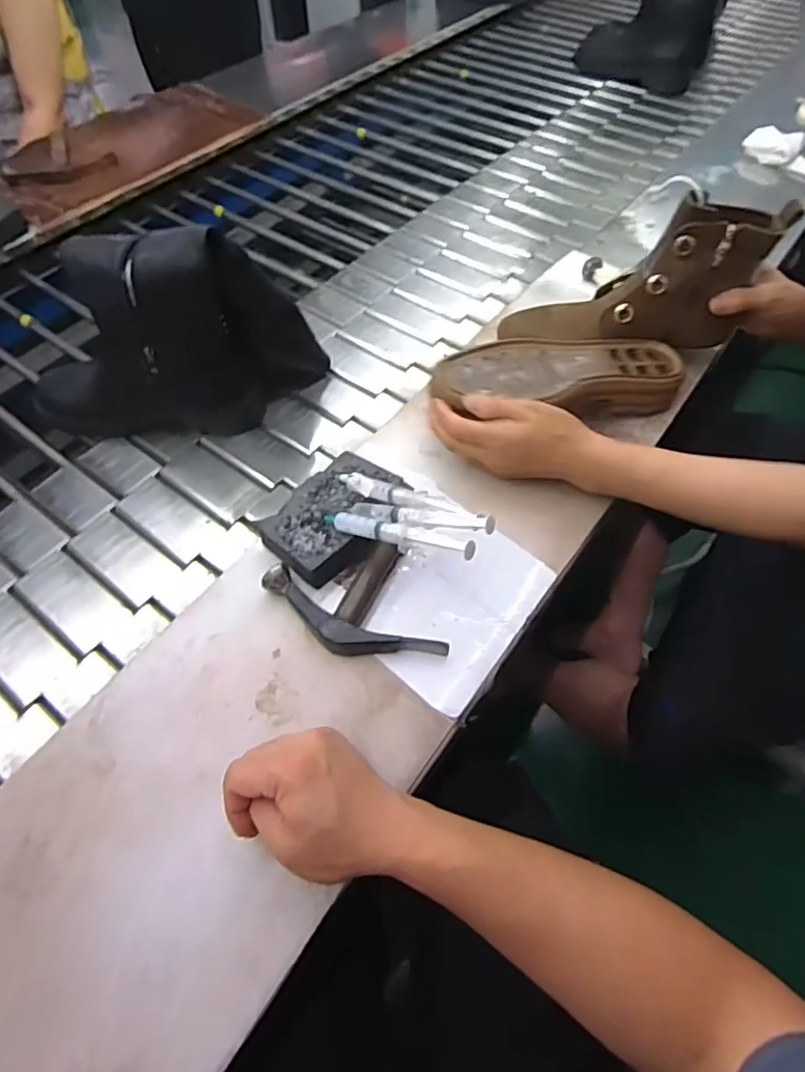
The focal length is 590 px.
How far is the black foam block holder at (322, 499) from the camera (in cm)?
56.2
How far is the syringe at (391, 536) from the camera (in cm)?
50.0
